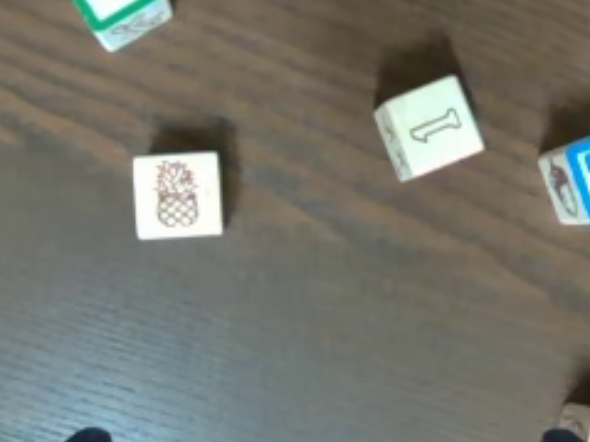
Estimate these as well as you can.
The real width of the plain-topped cube at (x=423, y=119) is roughly 1.3 inches.
The range from the camera to the plain-topped cube at (x=423, y=119) is 11.7 inches.
